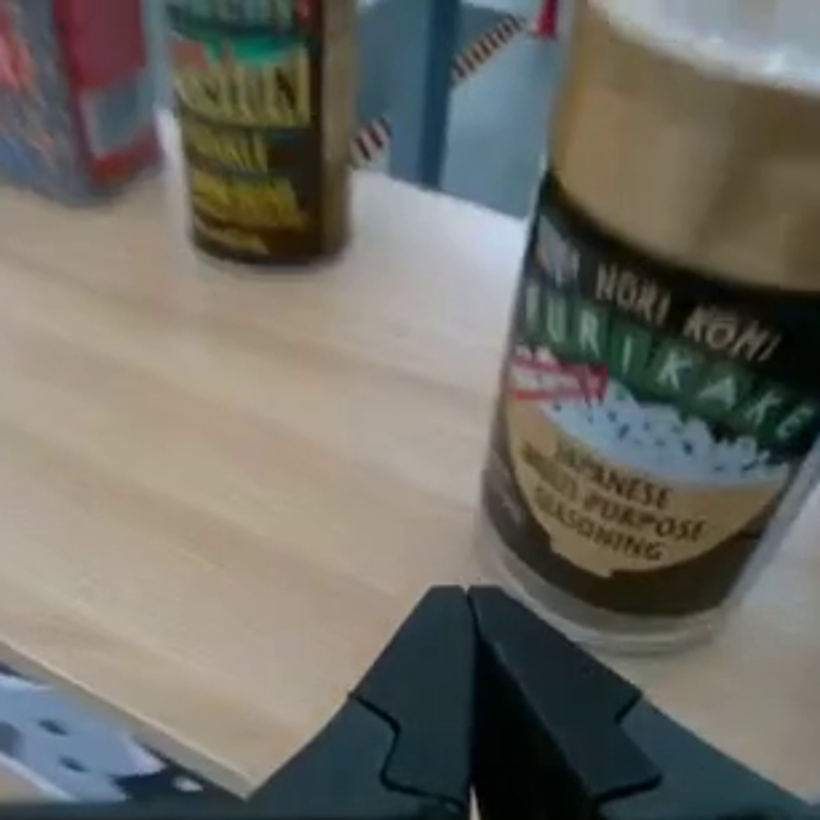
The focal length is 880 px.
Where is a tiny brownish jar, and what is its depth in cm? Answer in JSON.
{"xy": [263, 52], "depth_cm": 20.4}
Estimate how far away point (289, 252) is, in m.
0.248
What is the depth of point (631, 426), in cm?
13.8
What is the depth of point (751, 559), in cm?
16.4
